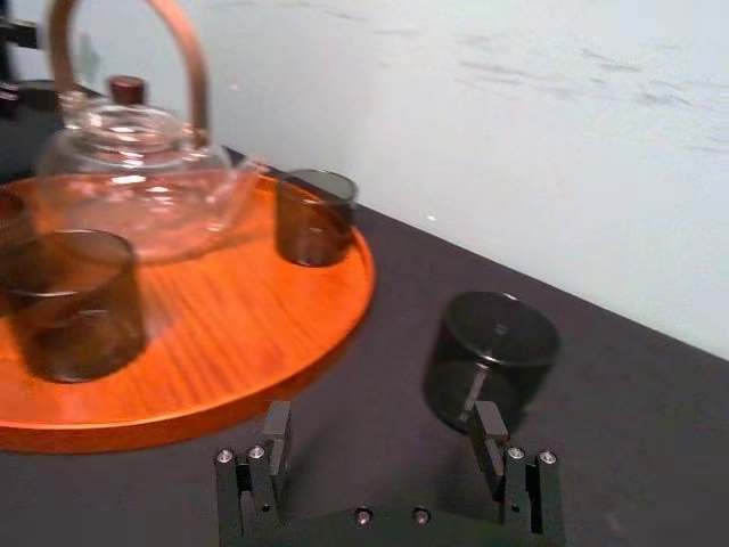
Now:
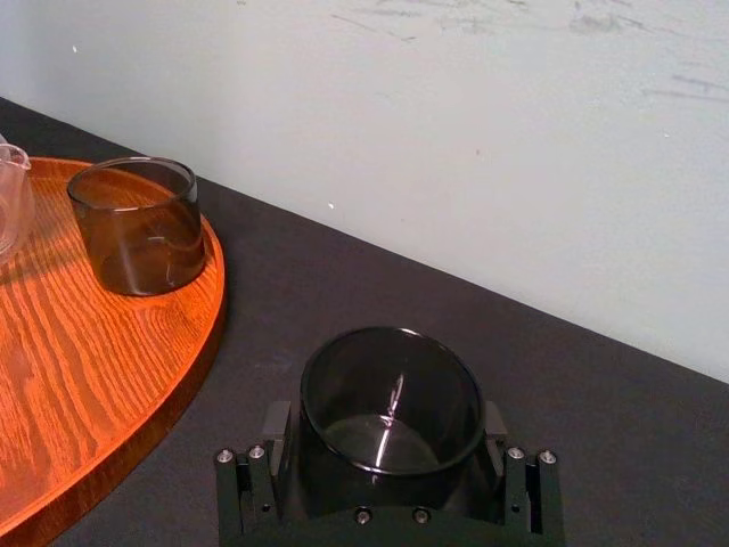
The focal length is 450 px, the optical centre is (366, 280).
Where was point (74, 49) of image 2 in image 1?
[235, 87]
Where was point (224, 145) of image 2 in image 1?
[350, 166]
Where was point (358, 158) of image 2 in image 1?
[461, 182]
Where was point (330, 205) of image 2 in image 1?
[431, 217]
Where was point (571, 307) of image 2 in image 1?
[622, 304]
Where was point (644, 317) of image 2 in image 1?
[680, 314]
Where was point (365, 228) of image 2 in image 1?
[459, 236]
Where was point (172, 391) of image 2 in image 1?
[351, 323]
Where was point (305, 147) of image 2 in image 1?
[419, 171]
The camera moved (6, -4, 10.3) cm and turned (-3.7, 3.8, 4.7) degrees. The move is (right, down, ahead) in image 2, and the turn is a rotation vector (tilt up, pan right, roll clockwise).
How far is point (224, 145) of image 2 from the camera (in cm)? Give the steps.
Match in image 1: (350, 166)
Lens distortion: small
Corrected for the turn = (350, 166) rotated by (3.7, -3.8, -4.7) degrees = (309, 137)
Parallax in x = 309 - 224 = 85 px
Pixels from centre = 309 - 366 = -57 px
Depth = (focal length * move right - pixels from centre * move ahead) / parallax = (450 * 6 - (-57) * 10.3) / 85 = (2700 - (-587.1)) / 85 = 3287.1 / 85 = 38.7 cm
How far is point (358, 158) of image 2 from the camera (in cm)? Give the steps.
Match in image 1: (461, 182)
Lens distortion: small
Corrected for the turn = (461, 182) rotated by (3.7, -3.8, -4.7) degrees = (422, 146)
Parallax in x = 422 - 358 = 64 px
Pixels from centre = 422 - 366 = 56 px
Depth = (focal length * move right - pixels from centre * move ahead) / parallax = (450 * 6 - 56 * 10.3) / 64 = (2700 - 576.8) / 64 = 2123.2 / 64 = 33.2 cm
